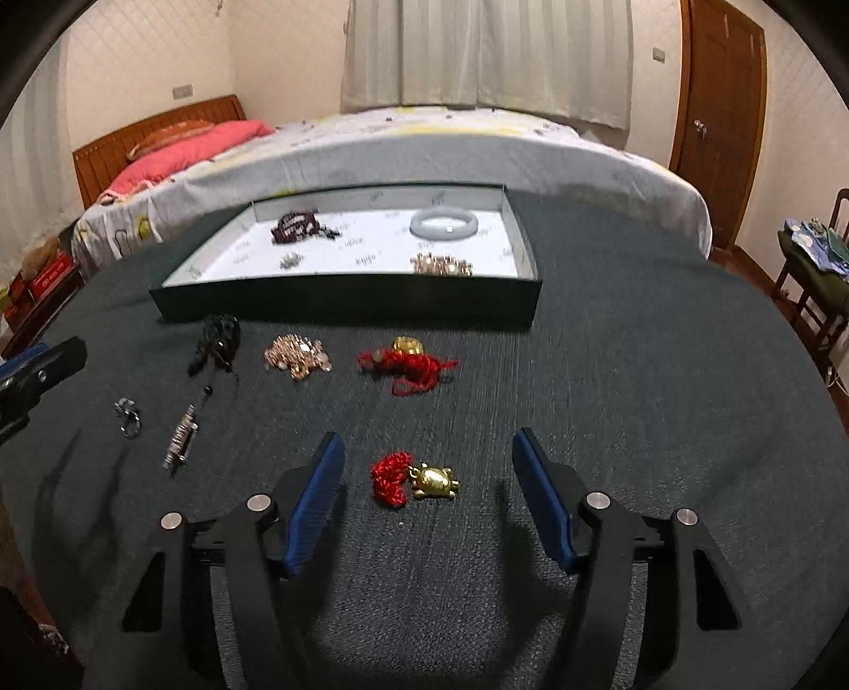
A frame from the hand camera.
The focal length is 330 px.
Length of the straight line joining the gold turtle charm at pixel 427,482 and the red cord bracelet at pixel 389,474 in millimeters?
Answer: 16 mm
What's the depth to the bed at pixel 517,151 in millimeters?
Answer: 445 mm
